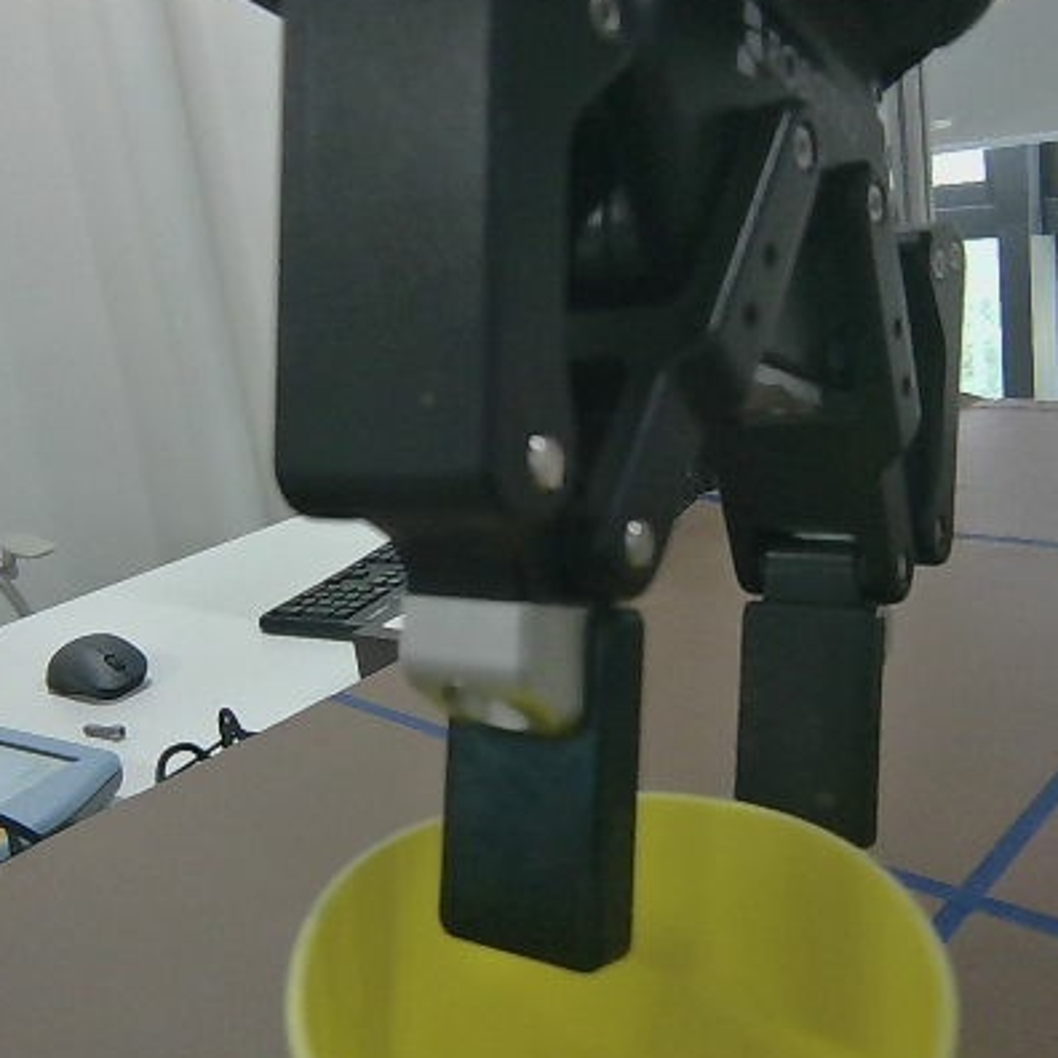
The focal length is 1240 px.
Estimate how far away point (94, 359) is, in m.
2.50
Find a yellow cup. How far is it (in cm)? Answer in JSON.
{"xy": [781, 1000], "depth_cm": 16.0}
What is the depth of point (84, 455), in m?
2.51
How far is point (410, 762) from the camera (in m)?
0.65
